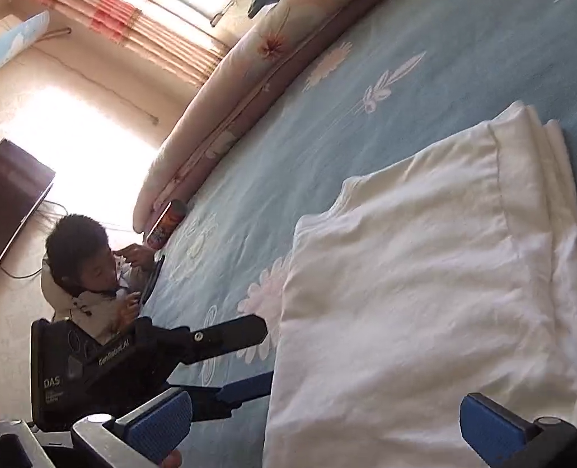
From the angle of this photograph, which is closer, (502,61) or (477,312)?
(477,312)

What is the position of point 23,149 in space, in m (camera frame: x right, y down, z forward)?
(-1.474, -0.523, 1.946)

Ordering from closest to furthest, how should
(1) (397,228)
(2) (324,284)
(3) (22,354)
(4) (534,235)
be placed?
(4) (534,235)
(1) (397,228)
(2) (324,284)
(3) (22,354)

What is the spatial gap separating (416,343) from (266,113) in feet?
3.28

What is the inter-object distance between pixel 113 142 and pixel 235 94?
169.4cm

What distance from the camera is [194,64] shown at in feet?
8.78

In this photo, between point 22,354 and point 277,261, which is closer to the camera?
point 277,261

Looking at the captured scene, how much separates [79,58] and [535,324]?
128.87 inches

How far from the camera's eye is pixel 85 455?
0.231 feet

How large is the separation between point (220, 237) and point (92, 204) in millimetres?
1776

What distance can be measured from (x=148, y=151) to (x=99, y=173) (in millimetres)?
410

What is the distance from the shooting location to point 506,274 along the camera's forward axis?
177 millimetres

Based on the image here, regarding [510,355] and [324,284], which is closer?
[510,355]

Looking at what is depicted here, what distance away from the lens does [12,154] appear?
6.214 feet

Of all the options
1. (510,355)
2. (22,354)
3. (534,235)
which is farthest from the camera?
(22,354)

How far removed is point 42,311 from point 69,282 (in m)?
0.88

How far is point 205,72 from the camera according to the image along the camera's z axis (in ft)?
8.88

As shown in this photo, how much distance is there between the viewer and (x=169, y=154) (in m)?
1.36

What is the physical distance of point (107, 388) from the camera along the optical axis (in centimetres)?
22.5

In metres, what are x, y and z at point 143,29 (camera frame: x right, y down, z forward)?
(-1.005, -1.422, 2.495)

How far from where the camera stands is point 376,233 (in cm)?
29.5

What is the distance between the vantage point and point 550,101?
0.24 meters

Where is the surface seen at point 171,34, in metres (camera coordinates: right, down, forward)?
(-0.801, -1.361, 2.506)
